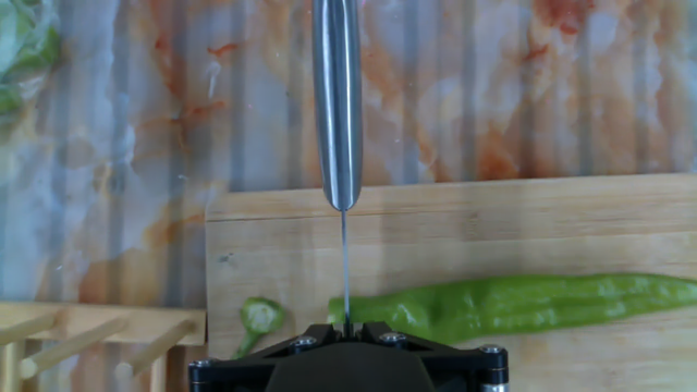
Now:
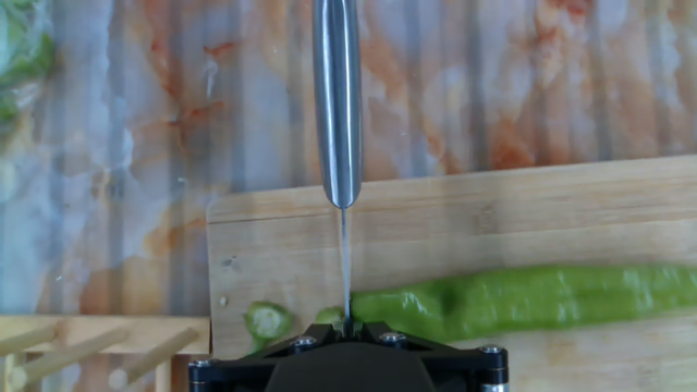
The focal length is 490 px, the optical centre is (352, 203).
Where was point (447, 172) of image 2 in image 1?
[436, 180]
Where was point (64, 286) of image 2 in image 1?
[64, 275]
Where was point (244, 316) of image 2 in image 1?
[239, 311]
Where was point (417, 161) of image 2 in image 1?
[409, 168]
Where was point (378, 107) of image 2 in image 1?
[374, 114]
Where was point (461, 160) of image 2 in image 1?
[450, 169]
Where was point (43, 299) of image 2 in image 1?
[42, 287]
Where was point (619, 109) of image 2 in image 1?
[602, 126]
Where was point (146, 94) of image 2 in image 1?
[149, 91]
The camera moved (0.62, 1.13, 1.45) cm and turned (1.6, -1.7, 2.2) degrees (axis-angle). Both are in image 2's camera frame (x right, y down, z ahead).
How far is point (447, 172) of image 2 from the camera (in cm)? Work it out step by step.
Same point in image 1: (436, 180)
Lens distortion: small
Corrected for the turn = (436, 180) rotated by (-1.6, 1.7, -2.2) degrees = (450, 190)
Shift in y = 190 − 172 = 18 px
Pixels from centre = 190 − 203 = -13 px
Depth = (focal length × move down − pixels from centre × move ahead) ÷ shift = (490 × 1.13 − (-13) × 1.45) ÷ 18 = (553.7 − (-18.85)) ÷ 18 = 572.55 ÷ 18 = 31.8 cm
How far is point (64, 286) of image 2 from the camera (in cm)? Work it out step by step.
Same point in image 1: (64, 275)
Lens distortion: small
Corrected for the turn = (64, 275) rotated by (-1.6, 1.7, -2.2) degrees = (85, 298)
Shift in x = 85 − 64 = 21 px
Pixels from centre = 85 − 352 = -267 px
Depth = (focal length × move right − pixels from centre × move ahead) ÷ shift = (490 × 0.62 − (-267) × 1.45) ÷ 21 = (303.8 − (-387.15)) ÷ 21 = 690.95 ÷ 21 = 32.9 cm
